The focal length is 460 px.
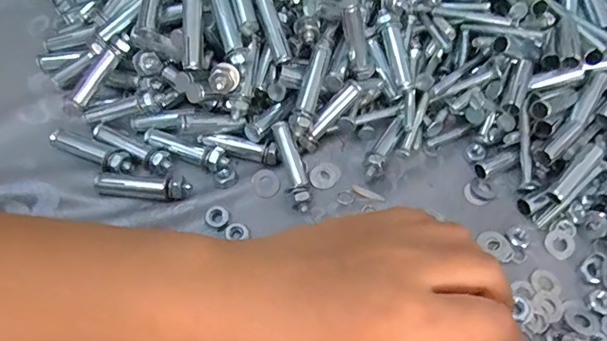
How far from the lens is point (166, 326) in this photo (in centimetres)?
17.8

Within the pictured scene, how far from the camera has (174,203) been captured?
0.873 feet

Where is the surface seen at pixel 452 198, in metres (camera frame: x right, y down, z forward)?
(0.091, 0.017, 0.281)

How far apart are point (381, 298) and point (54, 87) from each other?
0.256 m

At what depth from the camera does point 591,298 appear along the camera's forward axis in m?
0.251

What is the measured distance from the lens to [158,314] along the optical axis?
17.7cm

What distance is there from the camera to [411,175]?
289 millimetres

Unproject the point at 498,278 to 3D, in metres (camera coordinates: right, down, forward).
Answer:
(0.082, 0.045, 0.194)

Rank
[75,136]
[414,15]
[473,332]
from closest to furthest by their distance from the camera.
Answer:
1. [473,332]
2. [75,136]
3. [414,15]

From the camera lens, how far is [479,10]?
0.305 m

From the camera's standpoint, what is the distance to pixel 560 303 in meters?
0.249

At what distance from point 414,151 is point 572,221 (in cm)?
10.0

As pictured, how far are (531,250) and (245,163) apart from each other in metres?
0.177

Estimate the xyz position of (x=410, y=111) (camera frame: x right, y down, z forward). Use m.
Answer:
(0.068, -0.037, 0.291)

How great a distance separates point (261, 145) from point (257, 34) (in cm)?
6.8

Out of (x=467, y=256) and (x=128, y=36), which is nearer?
(x=467, y=256)

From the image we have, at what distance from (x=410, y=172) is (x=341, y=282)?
130 millimetres

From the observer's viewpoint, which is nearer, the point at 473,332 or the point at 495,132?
the point at 473,332

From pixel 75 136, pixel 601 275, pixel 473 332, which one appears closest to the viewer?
pixel 473 332

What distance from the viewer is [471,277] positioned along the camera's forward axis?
0.186 metres

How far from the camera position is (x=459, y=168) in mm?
294

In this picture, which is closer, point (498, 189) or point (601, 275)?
point (601, 275)

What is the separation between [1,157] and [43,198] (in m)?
0.041
